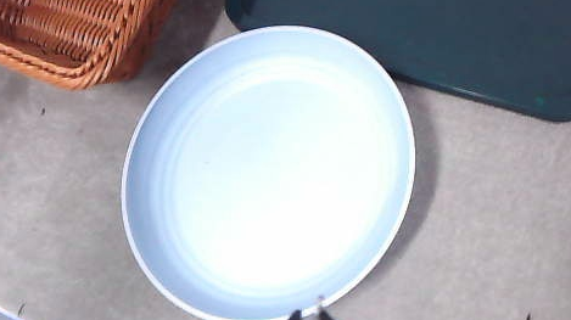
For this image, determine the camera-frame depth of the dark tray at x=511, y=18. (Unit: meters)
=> 0.347 meters.
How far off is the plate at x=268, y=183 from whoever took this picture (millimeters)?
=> 372 millimeters.
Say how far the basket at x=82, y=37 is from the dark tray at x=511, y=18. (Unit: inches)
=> 12.7 inches.
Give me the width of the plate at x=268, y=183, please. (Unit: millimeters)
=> 199 millimeters.
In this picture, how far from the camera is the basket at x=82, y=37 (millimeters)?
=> 441 millimeters.
